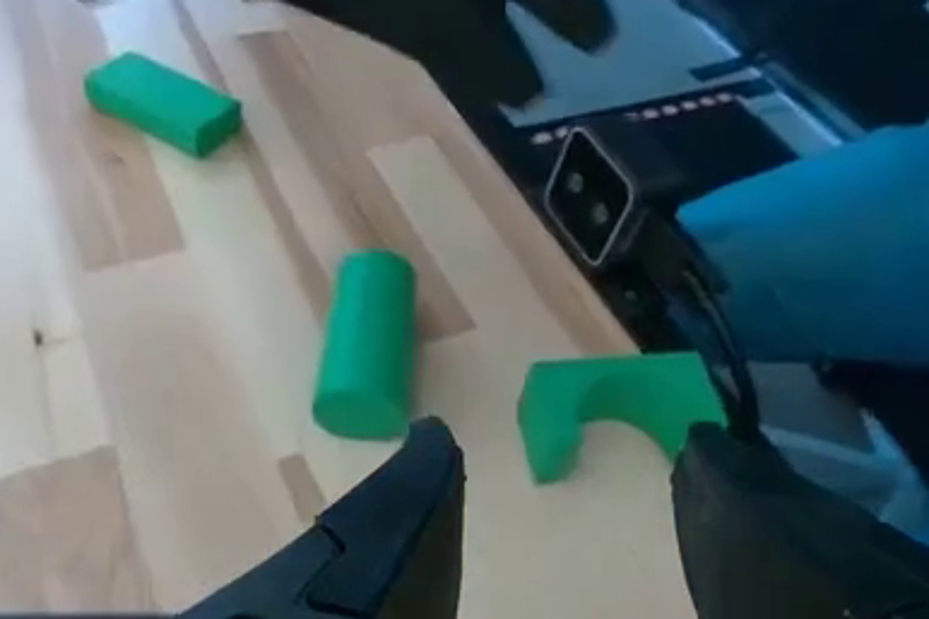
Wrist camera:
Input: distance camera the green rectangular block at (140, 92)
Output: 32.7 centimeters
